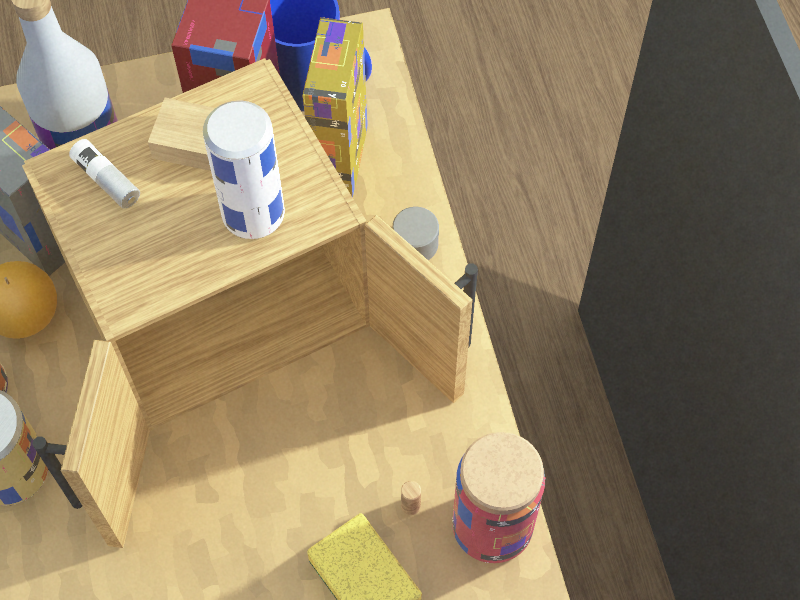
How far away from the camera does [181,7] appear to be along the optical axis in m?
2.729

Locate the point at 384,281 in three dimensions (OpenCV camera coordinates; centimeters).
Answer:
(-1.4, -1.6, 127.5)

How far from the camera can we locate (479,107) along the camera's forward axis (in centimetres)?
262.5

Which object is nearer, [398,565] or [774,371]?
[398,565]

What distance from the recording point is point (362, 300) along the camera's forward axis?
1.353 metres

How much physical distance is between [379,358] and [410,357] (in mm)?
35

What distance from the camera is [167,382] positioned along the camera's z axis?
1.366m

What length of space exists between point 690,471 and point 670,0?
676 millimetres

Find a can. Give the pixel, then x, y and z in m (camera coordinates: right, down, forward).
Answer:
(244, 168), at (-0.119, -0.101, 1.106)

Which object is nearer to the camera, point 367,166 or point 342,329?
point 342,329

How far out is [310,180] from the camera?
4.052ft

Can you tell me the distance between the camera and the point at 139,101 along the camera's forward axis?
4.974 ft

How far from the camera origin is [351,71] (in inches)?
51.84

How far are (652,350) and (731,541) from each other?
304mm

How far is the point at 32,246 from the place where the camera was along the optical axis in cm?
136.9

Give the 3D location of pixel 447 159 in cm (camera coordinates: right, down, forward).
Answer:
(8.5, -25.1, 257.5)

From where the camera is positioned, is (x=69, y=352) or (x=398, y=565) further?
(x=69, y=352)

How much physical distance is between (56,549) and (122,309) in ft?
0.856
